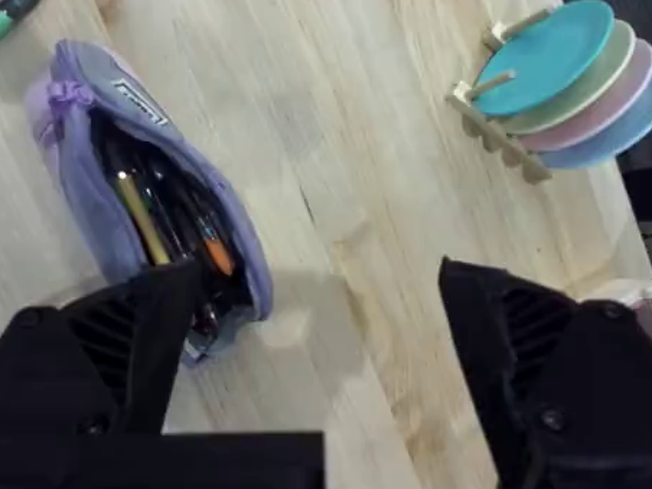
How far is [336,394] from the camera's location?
0.432 metres

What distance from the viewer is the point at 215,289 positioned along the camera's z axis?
1.227 ft

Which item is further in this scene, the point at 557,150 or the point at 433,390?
the point at 433,390

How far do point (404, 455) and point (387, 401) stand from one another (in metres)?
0.049

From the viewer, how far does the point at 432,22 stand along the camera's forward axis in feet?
1.521

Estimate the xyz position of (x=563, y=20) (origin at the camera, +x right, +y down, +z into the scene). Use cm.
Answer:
(18.9, -17.9, 42.2)

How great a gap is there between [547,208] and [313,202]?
9.11 inches

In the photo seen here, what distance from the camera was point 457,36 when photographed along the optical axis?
472 mm

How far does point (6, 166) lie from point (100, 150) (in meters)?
0.099

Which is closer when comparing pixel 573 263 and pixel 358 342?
pixel 358 342

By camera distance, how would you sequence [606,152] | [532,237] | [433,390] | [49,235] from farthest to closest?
[532,237], [433,390], [606,152], [49,235]

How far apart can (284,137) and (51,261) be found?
7.64 inches

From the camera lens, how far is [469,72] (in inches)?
18.74

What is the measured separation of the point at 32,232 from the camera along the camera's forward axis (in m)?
0.361

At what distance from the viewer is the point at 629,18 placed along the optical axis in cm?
168.6

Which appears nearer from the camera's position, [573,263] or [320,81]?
[320,81]

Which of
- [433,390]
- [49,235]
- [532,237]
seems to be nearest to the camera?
[49,235]

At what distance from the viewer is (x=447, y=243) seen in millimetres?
467

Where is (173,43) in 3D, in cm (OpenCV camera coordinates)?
(-11.4, -15.1, 39.2)

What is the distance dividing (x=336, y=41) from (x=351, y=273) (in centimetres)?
19.3

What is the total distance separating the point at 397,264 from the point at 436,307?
0.053 meters

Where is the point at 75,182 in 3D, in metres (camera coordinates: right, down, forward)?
(-0.141, -0.035, 0.294)

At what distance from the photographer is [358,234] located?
1.441 ft
